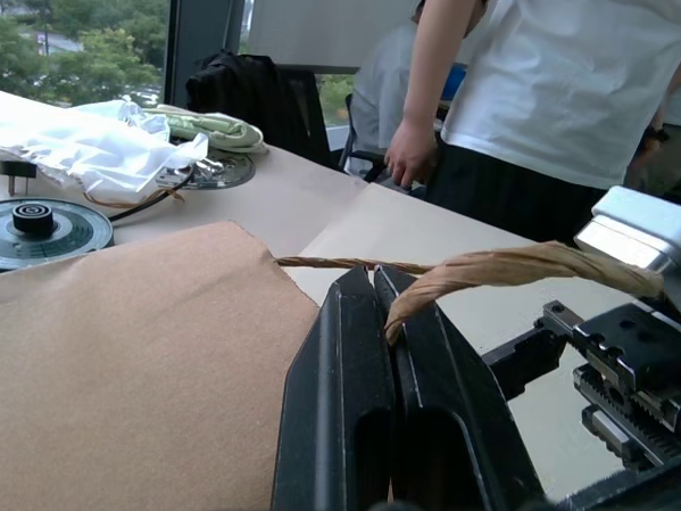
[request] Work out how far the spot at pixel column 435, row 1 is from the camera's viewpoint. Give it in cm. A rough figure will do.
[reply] I'd estimate 72 cm.
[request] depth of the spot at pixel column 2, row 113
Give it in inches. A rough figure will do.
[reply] 19 in from the camera.
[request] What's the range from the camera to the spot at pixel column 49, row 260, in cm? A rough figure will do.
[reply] Close to 34 cm.
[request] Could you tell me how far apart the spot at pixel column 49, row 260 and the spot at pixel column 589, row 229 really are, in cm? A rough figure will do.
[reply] I get 37 cm.
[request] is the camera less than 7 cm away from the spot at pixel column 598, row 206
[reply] no
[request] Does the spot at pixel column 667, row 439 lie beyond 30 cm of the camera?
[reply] no
